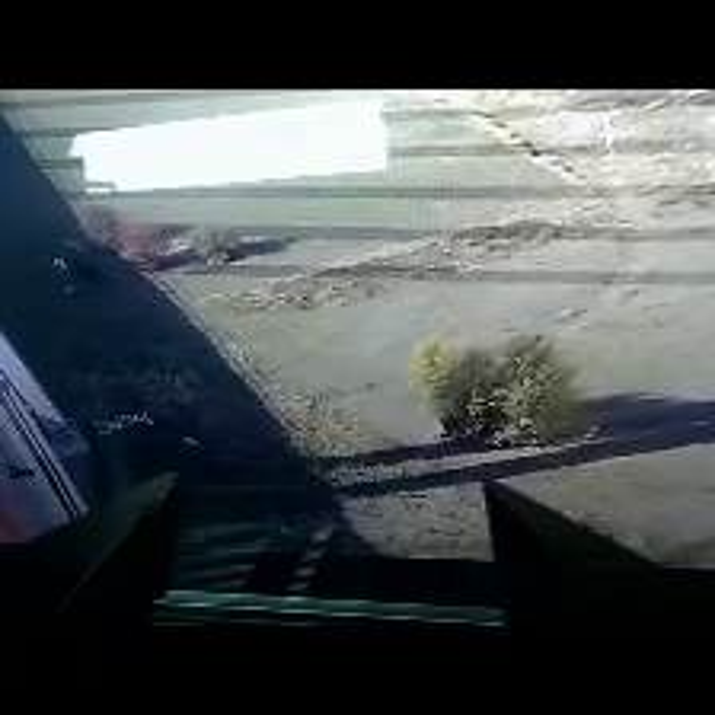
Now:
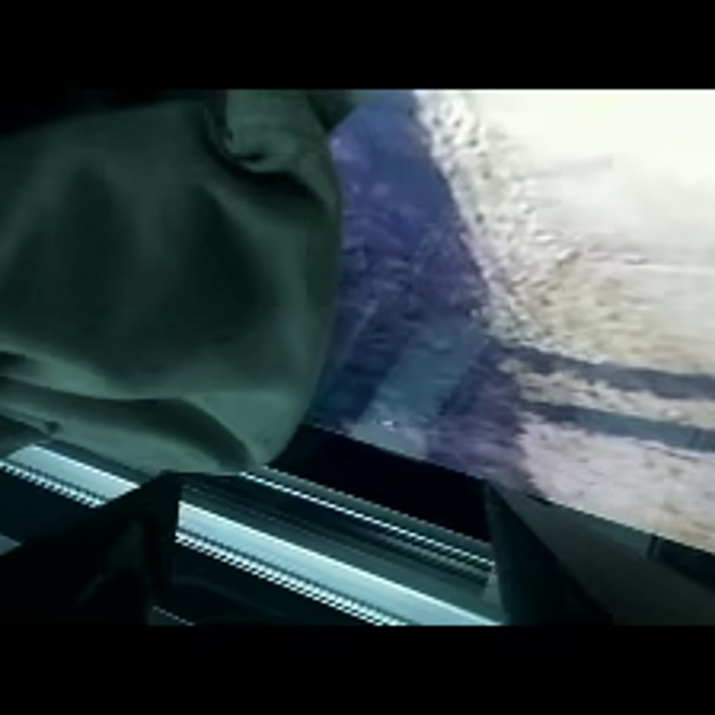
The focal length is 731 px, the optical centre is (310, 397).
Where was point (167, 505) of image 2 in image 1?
on the gripper
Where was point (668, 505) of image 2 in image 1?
[449, 533]
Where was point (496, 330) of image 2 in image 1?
[326, 451]
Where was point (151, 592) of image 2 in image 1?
on the gripper
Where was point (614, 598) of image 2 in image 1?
on the gripper
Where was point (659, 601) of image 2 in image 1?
on the gripper
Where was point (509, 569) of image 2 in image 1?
on the gripper
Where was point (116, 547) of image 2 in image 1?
on the gripper
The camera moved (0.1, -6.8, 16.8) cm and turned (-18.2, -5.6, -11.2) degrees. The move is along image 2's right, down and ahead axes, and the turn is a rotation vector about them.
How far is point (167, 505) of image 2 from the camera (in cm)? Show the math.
In image 1: it moves with the camera, so can't triangulate
Estimated depth: about 15.3 cm
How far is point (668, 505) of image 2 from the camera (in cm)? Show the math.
In image 1: (449, 533)
Lens distortion: small
Without the rotation = (449, 533) rotated by (18.2, 5.6, 11.2) degrees = (516, 332)
Shift in y = 332 - 505 = -173 px
Pixels from centre = 332 - 397 = -65 px
Depth = (focal length * move down - pixels from centre * move ahead) / shift = (731 * (-6.8) - (-65) * 16.8) / (-173) = (-4970.8 - (-1092)) / (-173) = -3878.8 / (-173) = 22.4 cm
